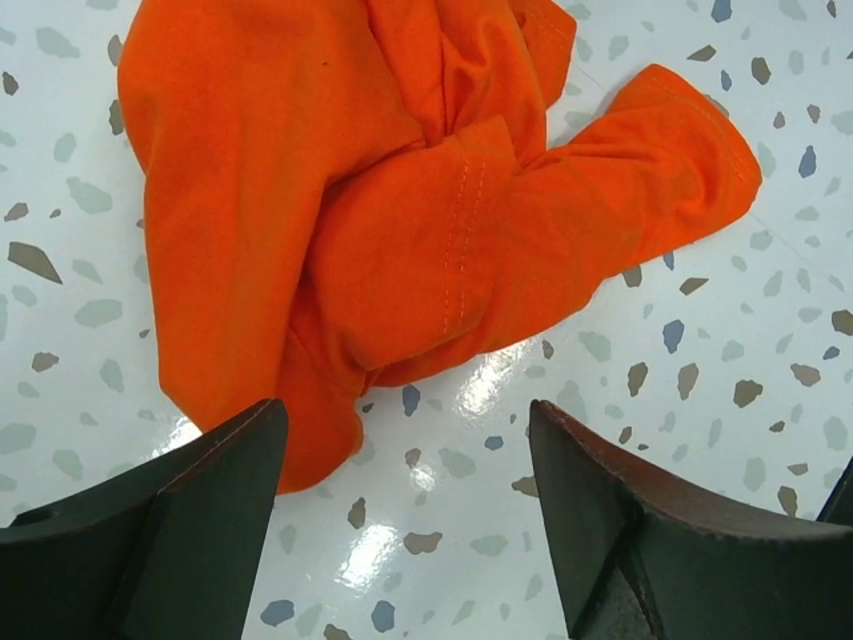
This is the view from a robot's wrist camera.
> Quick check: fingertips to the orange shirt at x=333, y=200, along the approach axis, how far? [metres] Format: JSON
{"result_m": 0.068}
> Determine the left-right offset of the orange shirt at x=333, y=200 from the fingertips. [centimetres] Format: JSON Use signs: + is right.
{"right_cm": -2.6}
